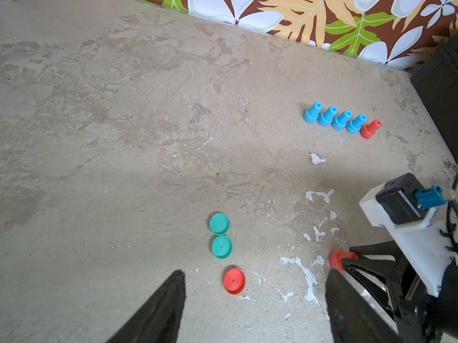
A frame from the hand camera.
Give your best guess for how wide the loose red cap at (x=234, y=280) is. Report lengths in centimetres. 2.7 centimetres
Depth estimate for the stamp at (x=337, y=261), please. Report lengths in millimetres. 280 millimetres
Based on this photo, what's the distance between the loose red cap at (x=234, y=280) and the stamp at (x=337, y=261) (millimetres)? 145 millimetres
